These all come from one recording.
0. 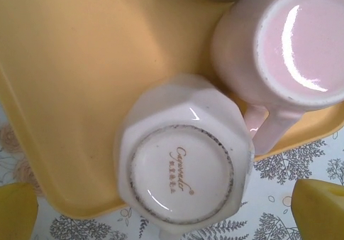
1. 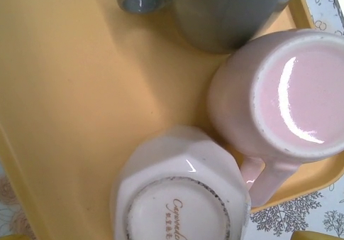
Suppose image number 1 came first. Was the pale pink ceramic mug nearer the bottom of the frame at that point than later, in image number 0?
Yes

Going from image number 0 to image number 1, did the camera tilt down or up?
Up

